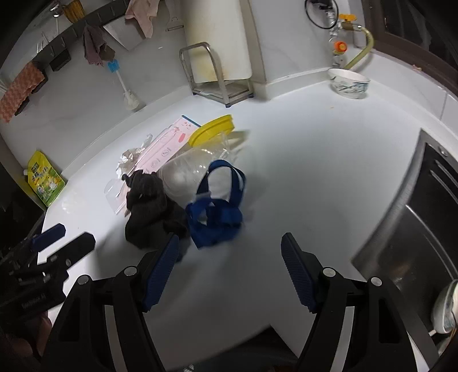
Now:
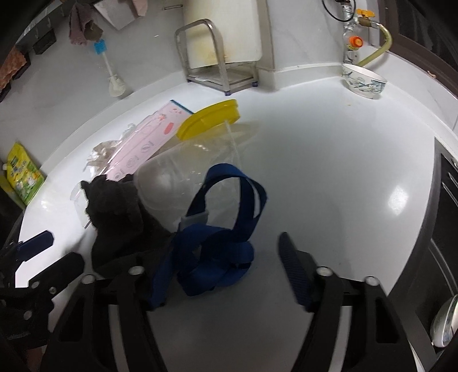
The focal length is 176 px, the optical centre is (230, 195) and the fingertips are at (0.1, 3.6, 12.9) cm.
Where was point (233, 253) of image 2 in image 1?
[228, 216]
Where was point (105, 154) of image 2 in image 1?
[132, 159]
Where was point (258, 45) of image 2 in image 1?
[248, 65]
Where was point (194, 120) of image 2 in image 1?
[201, 131]
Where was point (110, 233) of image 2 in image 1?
[141, 211]
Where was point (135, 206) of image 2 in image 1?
[162, 190]
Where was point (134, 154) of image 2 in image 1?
[156, 158]
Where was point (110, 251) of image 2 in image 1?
[141, 224]
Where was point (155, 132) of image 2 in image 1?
[171, 141]
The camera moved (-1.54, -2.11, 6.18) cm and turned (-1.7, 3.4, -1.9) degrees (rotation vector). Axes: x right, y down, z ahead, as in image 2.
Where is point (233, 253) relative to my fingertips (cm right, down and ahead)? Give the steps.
Same point in image 1: (228, 216)
Lens distortion: small
With the camera's turn undone = (228, 216) rotated by (1.7, -3.4, 1.9) degrees = (217, 211)
Disparity in y = 211 - 253 = -42 px
Pixels from centre = 211 - 195 = 16 px
Depth = (focal length * move down - pixels from centre * move ahead) / disparity = (176 * (-2.11) - 16 * 6.18) / (-42) = (-371.36 - 98.88) / (-42) = -470.24 / (-42) = 11.2 cm
Right of the camera ~ 0.3 cm
Down from the camera ~ 3.8 cm
Offset = (right, down, depth) - fingertips = (0.3, 3.8, 11.2) - (0.1, 3.6, 12.9) = (0.2, 0.2, -1.7) cm
Is that point where the fingertips would close? yes
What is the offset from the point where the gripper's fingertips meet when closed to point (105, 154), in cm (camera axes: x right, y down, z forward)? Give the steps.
Same point in image 1: (132, 159)
Lens distortion: too large to triangulate
Depth by eye ~ 16.5 cm
Right of the camera ~ -14.6 cm
Down from the camera ~ -4.7 cm
Offset = (right, down, depth) - fingertips = (-14.6, -4.7, 16.5) - (0.1, 3.6, 12.9) = (-14.7, -8.3, 3.6) cm
Is that point where the fingertips would close? no
